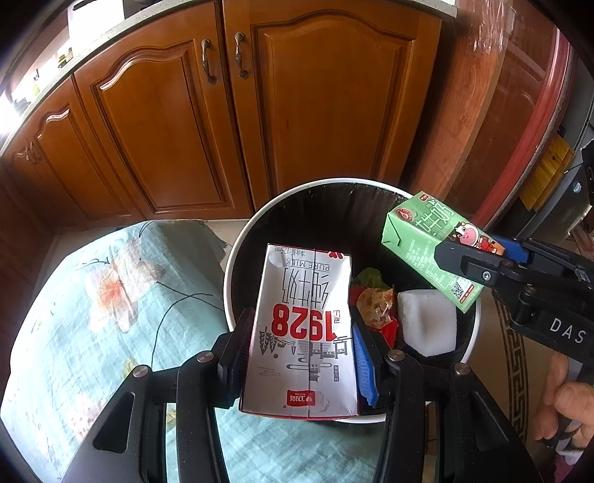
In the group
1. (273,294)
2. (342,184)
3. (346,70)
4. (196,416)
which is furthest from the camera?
(346,70)

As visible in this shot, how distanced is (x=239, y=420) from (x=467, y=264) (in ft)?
0.612

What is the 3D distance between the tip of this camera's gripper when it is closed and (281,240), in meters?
0.099

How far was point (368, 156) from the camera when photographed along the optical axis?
60.6cm

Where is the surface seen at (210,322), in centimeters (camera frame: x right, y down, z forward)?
(-7.5, 6.7, 18.1)

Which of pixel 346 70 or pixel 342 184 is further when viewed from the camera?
pixel 346 70

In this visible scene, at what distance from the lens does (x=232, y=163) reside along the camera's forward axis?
2.039 ft

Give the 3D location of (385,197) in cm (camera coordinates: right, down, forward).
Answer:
(8.8, -4.7, 22.5)

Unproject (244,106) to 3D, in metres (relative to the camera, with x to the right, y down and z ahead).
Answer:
(-0.128, -0.323, 0.476)

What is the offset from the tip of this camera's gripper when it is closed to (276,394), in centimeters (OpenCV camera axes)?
(-0.9, 2.6, -5.1)

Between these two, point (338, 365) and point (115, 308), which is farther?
point (115, 308)

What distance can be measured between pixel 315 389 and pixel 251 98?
1.830 feet

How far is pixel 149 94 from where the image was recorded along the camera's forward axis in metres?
0.411

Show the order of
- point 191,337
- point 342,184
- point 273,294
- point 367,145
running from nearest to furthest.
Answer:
1. point 273,294
2. point 191,337
3. point 342,184
4. point 367,145

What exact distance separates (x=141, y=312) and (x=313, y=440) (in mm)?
176

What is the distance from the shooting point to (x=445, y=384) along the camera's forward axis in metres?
0.061

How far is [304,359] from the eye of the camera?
93 millimetres

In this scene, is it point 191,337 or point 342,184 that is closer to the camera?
point 191,337

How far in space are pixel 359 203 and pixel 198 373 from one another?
21.2 cm

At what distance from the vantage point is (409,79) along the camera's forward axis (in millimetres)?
397

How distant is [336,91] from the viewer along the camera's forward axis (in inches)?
17.71

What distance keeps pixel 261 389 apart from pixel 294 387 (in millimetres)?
13

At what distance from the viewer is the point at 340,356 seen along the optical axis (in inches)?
3.76

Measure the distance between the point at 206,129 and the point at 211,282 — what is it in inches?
18.78

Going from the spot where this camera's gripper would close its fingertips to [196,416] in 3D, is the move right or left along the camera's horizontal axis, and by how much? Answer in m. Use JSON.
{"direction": "left", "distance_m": 0.028}

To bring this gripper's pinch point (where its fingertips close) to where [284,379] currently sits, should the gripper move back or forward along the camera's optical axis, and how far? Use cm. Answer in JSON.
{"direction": "back", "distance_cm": 4.5}

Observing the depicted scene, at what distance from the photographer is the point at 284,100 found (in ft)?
1.537
